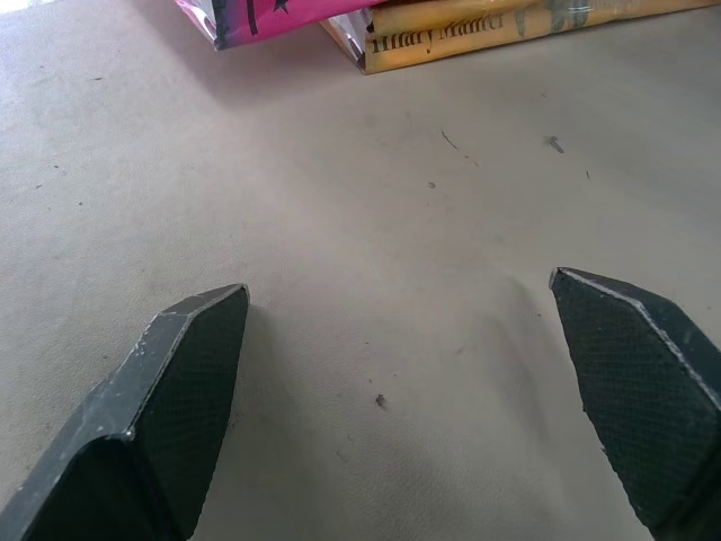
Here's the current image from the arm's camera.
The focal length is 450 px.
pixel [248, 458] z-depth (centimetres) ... 9
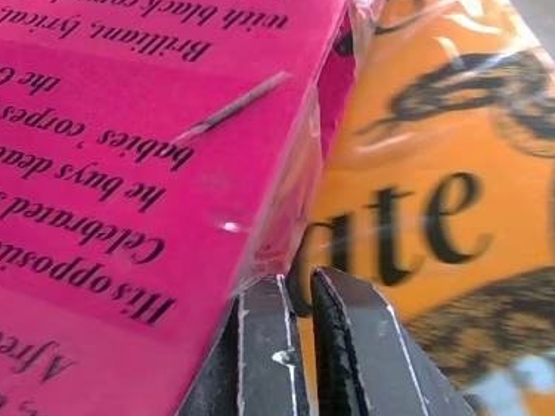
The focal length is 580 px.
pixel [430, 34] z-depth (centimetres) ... 14
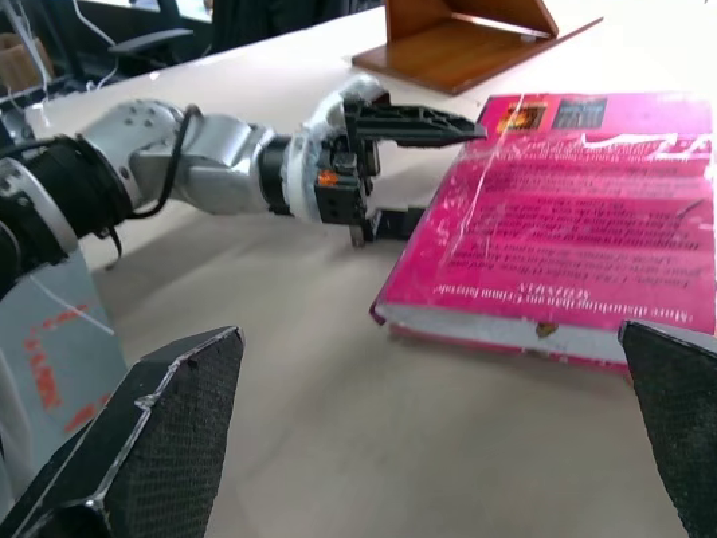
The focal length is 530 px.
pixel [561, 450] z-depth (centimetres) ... 24
